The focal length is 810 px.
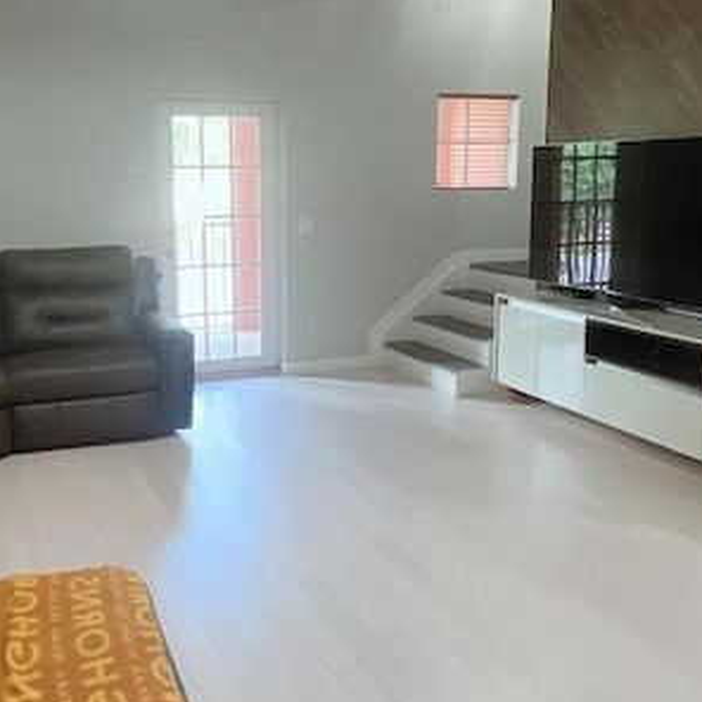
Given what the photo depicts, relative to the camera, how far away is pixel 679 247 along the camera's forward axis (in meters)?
4.18

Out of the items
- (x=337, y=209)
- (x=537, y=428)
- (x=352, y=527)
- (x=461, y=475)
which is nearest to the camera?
(x=352, y=527)

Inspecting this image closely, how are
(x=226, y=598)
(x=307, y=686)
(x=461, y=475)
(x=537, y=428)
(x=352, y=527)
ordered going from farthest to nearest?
(x=537, y=428) → (x=461, y=475) → (x=352, y=527) → (x=226, y=598) → (x=307, y=686)

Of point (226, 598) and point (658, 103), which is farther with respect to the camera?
point (658, 103)

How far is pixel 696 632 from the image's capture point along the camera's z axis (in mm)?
2719

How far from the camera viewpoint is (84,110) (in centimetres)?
504

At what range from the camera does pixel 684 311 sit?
4390 millimetres

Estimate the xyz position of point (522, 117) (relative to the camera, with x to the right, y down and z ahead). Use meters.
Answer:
(1.35, -1.87, 6.56)

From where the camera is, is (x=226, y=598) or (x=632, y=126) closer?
(x=226, y=598)

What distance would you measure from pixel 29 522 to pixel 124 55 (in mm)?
3183

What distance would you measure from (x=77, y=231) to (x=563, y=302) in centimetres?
309

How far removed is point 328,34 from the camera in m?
5.68

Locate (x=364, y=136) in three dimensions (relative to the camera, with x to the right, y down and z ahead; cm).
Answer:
(8, -159, 595)

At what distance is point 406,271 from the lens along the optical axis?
6.31 meters

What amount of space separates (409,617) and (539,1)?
5.26 meters

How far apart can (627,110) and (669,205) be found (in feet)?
2.60

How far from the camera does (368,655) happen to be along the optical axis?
8.29 ft

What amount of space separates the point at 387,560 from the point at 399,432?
1562 millimetres

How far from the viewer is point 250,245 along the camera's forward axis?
5.78 meters

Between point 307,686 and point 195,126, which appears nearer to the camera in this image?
point 307,686

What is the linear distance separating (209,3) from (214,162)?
1040 mm

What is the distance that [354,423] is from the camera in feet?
15.8

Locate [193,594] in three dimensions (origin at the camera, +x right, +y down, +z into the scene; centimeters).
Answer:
(-57, 86, 283)
